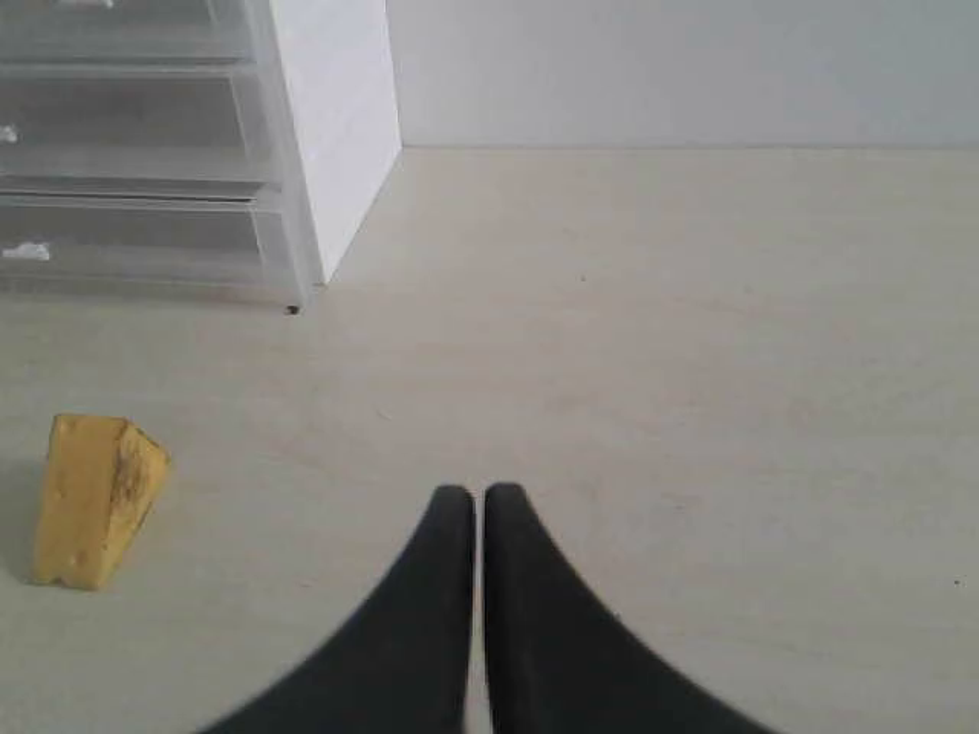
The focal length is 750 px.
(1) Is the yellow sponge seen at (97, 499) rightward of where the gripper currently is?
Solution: No.
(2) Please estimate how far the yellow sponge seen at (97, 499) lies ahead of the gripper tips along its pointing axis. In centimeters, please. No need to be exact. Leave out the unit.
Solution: 18
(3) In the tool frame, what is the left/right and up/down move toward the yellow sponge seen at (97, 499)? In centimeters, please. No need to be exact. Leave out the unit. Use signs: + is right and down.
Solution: [-16, 10]
